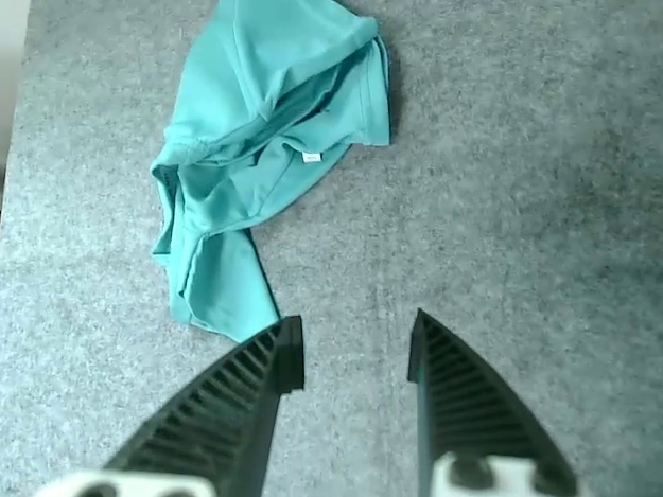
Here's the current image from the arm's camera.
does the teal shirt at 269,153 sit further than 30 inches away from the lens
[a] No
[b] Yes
[a]
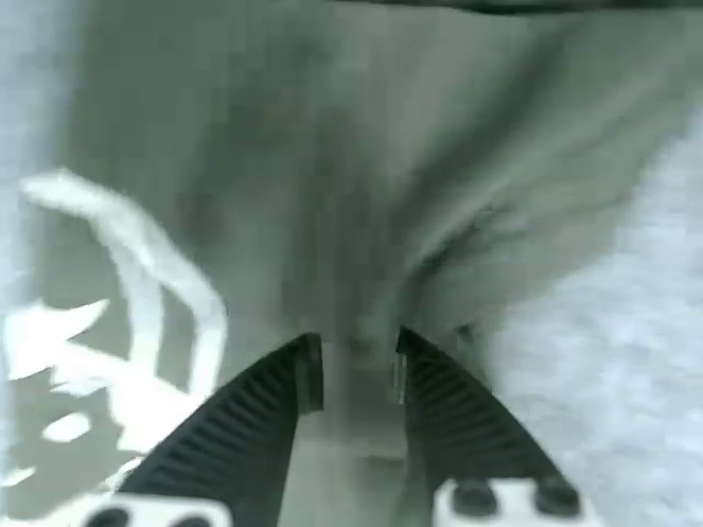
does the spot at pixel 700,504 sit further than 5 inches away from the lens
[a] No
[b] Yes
[b]
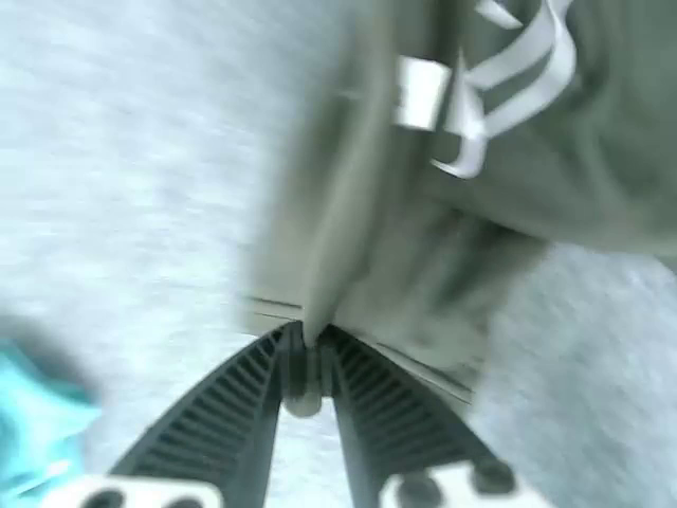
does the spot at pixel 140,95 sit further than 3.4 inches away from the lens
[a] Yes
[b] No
[a]
